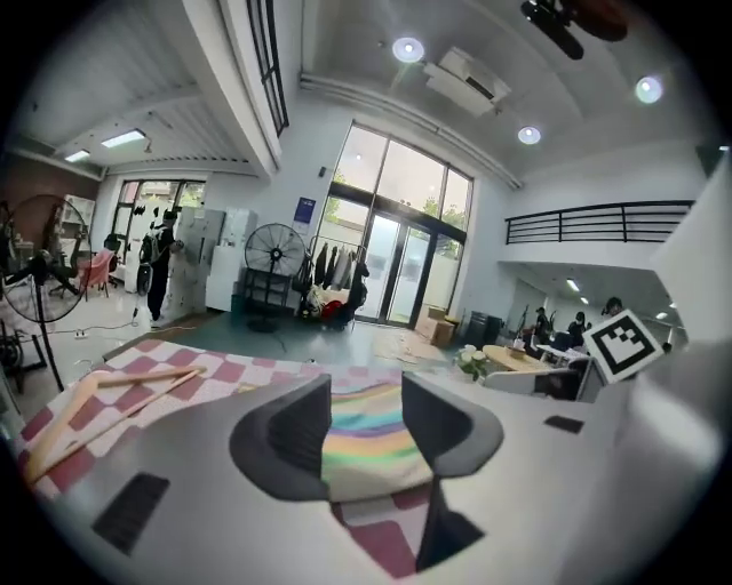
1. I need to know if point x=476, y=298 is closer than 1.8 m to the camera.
no
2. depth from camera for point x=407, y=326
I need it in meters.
4.00
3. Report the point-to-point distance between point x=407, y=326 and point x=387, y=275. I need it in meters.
1.31
